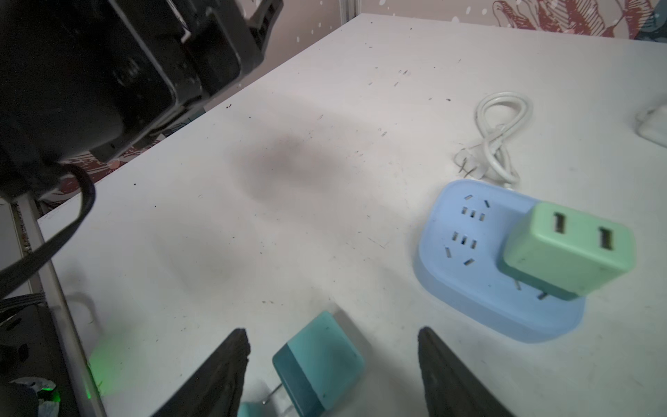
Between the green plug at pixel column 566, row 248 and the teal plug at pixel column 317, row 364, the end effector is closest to the teal plug.
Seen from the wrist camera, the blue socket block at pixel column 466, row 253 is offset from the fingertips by 9 centimetres to the right.
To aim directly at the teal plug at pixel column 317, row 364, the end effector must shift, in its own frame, down.
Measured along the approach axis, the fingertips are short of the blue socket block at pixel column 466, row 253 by 7 centimetres.
